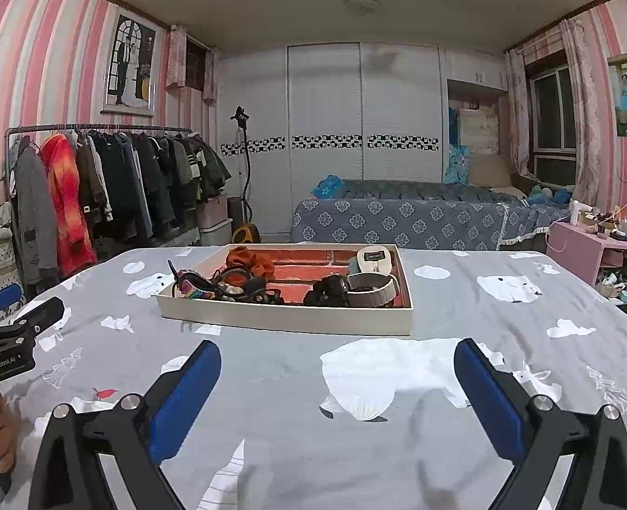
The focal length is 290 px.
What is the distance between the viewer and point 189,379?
8.2 cm

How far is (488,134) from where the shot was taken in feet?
9.901

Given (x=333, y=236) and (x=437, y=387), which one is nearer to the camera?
(x=437, y=387)

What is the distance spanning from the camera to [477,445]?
141mm

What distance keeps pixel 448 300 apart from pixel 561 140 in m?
3.213

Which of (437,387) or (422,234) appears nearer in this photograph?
(437,387)

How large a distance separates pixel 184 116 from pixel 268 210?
1.656 meters

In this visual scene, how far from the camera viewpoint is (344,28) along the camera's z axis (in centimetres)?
270.0

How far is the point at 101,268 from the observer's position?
54.0 centimetres

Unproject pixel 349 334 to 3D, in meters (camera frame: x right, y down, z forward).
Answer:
(0.039, 0.087, 0.304)

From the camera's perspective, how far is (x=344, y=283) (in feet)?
1.117

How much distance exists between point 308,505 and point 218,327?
24.6 centimetres

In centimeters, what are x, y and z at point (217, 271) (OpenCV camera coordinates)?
(-17.8, 2.9, 50.8)

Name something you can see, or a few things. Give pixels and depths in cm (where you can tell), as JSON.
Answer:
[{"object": "orange scrunchie", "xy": [250, 260], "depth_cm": 45.0}, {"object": "shallow cream tray", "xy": [284, 318], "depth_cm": 31.3}, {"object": "grey bear-print bedspread", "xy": [381, 431], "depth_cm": 17.3}, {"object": "small pale card", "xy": [372, 260], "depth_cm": 43.2}, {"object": "wide grey band", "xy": [375, 290]}]

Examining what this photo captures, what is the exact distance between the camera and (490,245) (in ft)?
4.866

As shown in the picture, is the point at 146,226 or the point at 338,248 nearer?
the point at 338,248

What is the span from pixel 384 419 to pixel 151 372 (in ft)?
0.754

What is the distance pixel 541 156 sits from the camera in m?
2.457
